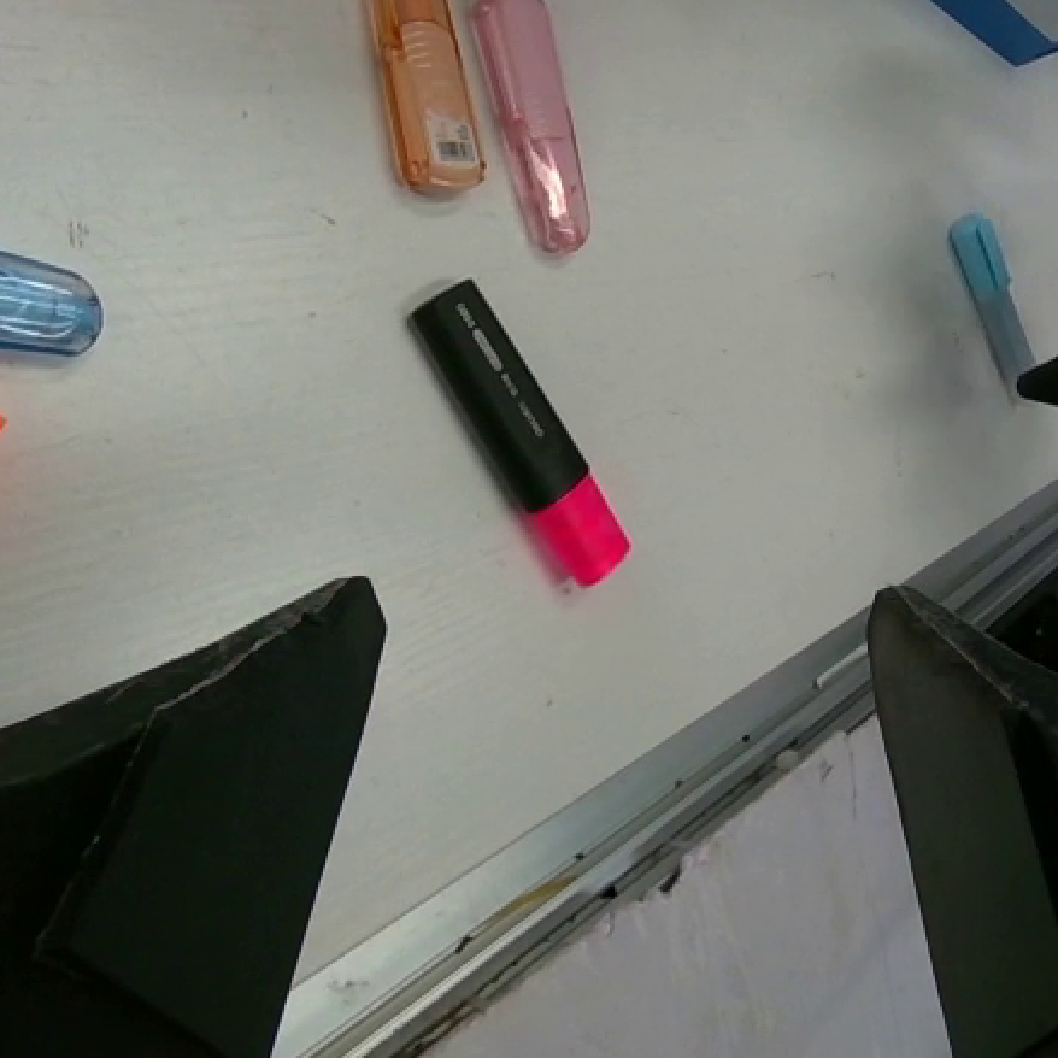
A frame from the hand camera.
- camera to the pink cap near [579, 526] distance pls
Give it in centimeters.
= 31
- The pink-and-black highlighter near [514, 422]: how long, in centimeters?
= 10
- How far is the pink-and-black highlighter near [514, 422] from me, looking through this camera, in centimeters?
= 30
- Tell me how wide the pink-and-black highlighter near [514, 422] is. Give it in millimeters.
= 25
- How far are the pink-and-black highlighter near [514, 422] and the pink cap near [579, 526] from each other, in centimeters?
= 4
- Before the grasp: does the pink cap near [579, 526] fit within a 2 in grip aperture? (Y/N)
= Y
